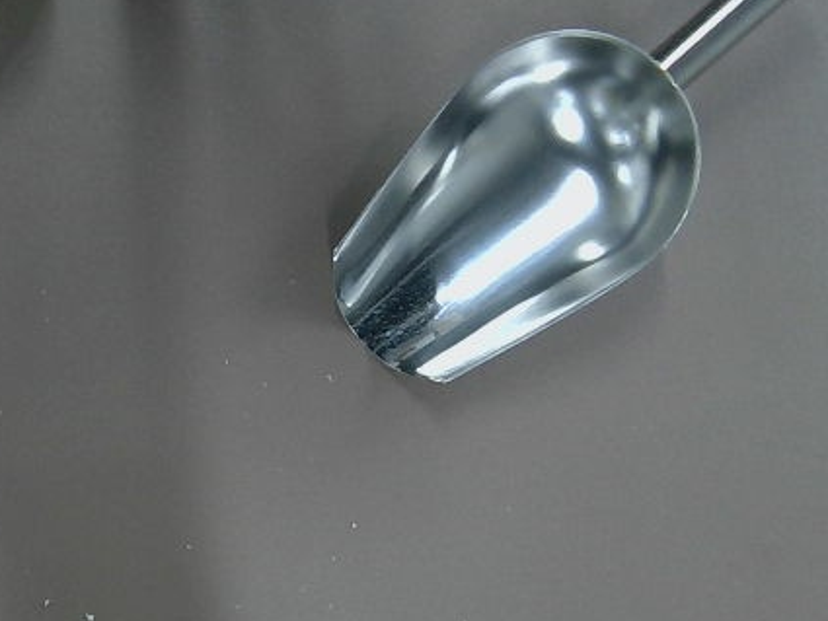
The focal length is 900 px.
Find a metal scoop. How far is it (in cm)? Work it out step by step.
Location: (517, 203)
Opposite edges: (514, 46), (688, 205)
Span in pixels = √((688 − 514)² + (205 − 46)²) = 236 px
True span ≈ 8.9 cm
Depth = focal length × true span / span in pixels = 900 × 8.9 / 236 = 33.9 cm
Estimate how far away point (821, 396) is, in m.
0.375
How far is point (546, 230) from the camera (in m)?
0.352
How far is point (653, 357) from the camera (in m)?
0.376
